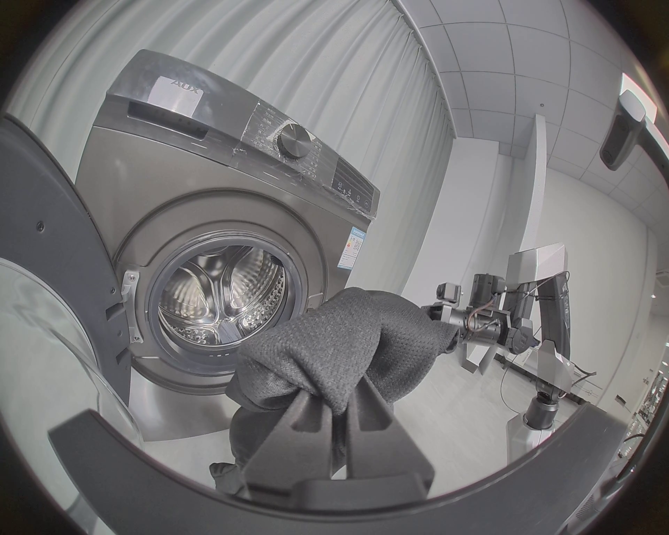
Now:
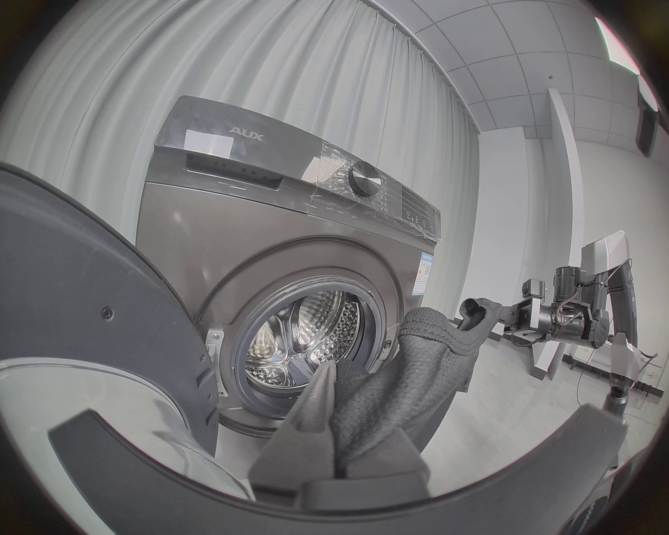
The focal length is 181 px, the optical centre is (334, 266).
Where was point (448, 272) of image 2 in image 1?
[396, 261]
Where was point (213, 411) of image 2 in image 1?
[124, 351]
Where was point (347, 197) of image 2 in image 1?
[272, 155]
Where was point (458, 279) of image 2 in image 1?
[405, 267]
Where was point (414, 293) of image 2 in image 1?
[340, 265]
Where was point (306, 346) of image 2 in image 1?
[238, 311]
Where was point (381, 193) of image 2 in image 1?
[311, 159]
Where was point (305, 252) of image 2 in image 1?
[223, 204]
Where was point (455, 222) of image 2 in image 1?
[411, 215]
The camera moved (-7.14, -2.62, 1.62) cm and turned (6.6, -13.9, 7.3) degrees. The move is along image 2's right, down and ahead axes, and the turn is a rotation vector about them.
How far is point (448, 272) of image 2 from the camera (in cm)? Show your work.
Same point in image 1: (396, 261)
Lens distortion: too large to triangulate
Depth by eye ≈ 176.7 cm
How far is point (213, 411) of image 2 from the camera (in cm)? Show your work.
Same point in image 1: (124, 351)
Lens distortion: too large to triangulate
Depth by eye ≈ 18.0 cm
